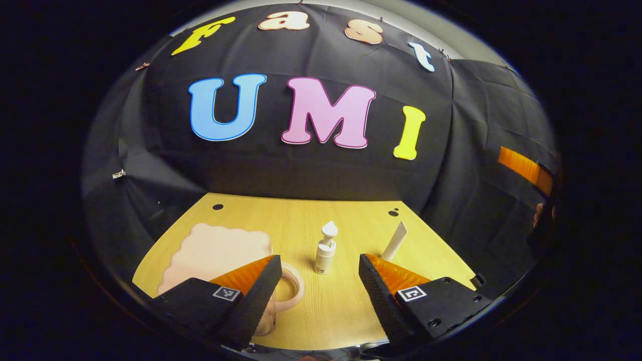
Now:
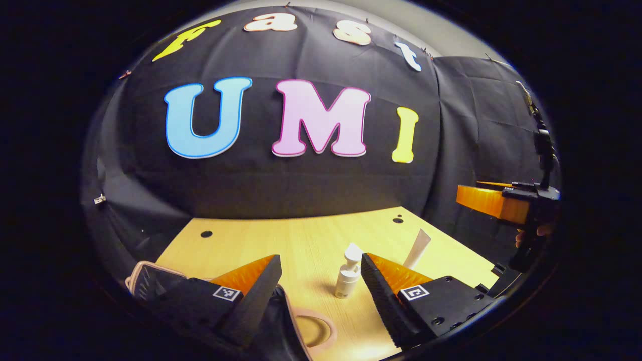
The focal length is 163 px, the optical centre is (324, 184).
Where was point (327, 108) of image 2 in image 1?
[332, 104]
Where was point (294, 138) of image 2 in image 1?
[301, 128]
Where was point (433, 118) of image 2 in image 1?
[443, 119]
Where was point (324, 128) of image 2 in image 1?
[329, 121]
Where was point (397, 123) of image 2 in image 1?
[402, 120]
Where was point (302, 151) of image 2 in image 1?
[307, 140]
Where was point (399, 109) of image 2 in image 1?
[405, 108]
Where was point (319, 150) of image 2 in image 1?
[322, 140]
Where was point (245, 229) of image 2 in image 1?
[252, 206]
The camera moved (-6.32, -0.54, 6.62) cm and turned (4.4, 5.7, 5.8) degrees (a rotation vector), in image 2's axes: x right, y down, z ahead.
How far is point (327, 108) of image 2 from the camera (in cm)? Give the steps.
Match in image 1: (332, 104)
Lens distortion: too large to triangulate
Depth: about 50.3 cm
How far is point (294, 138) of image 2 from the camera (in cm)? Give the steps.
Match in image 1: (301, 128)
Lens distortion: too large to triangulate
Depth: about 51.0 cm
